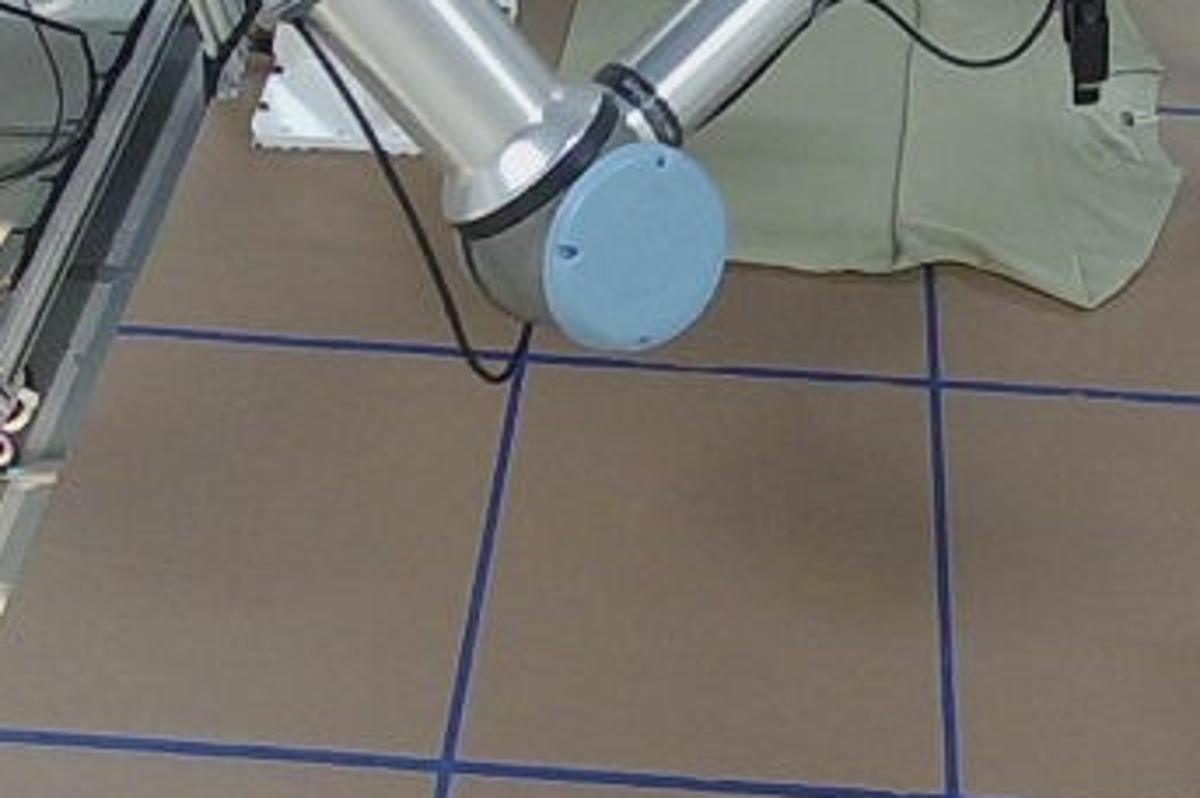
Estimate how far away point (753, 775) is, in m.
1.016
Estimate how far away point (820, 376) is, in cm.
123.9
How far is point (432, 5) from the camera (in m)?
0.655
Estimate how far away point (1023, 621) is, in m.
1.095
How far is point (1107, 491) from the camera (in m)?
1.167
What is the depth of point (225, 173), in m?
1.390
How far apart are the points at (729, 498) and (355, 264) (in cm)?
46.9
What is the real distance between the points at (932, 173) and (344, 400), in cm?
65.9
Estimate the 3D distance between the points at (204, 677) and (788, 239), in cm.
69.6
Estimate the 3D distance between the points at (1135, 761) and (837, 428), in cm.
38.3
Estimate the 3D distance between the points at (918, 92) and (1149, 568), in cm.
61.0
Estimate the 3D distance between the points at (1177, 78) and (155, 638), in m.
1.223
